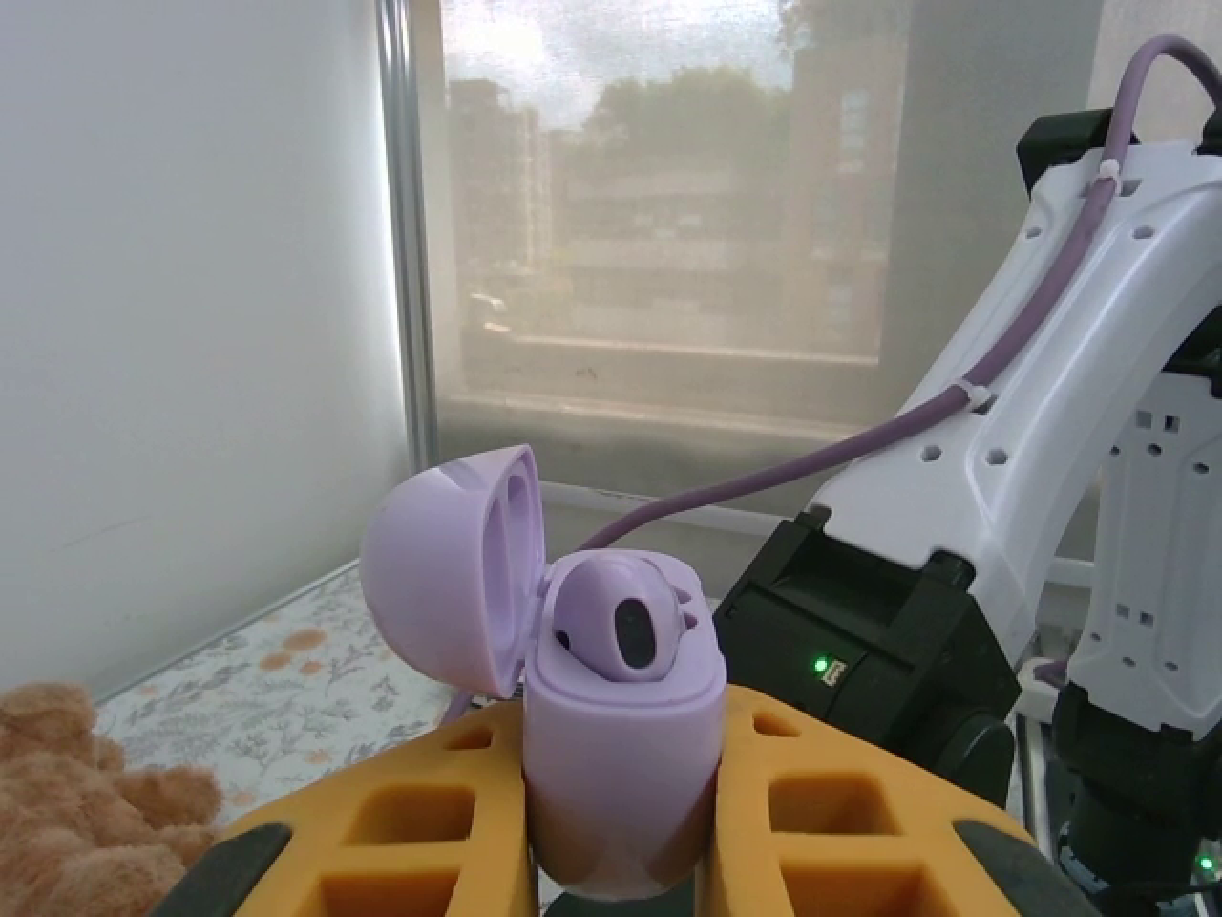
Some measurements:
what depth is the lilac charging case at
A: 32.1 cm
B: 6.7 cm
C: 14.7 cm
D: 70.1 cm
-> B
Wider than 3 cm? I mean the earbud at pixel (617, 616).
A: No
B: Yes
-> A
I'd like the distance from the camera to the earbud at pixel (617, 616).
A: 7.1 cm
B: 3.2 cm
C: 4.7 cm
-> A
